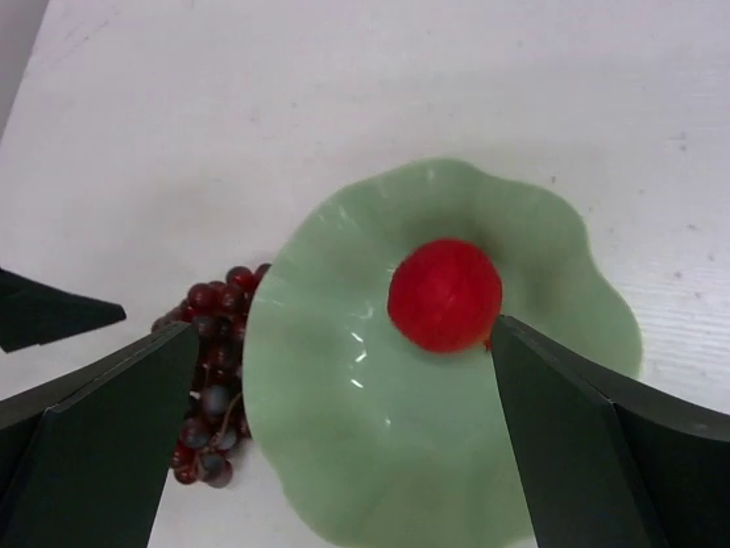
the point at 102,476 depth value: 9.6 cm.
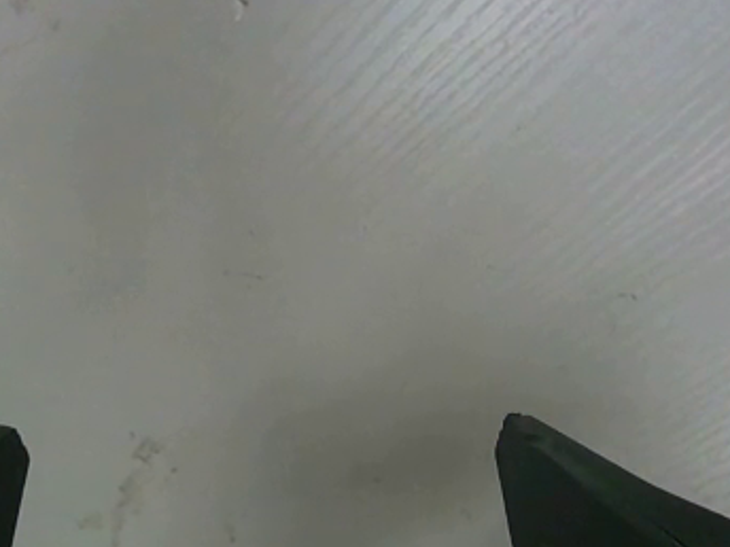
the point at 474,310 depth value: 20.8 cm.
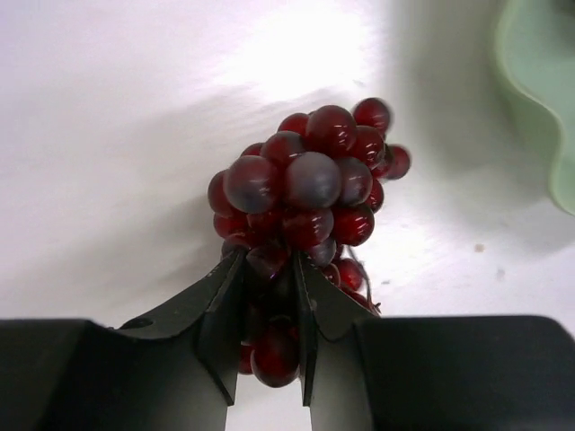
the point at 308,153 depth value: 12.4 cm.
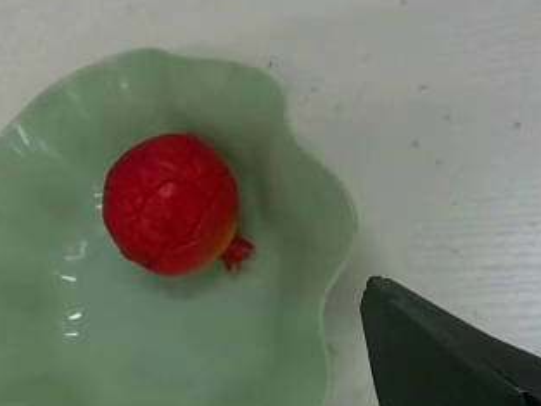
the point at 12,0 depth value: 47.7 cm.
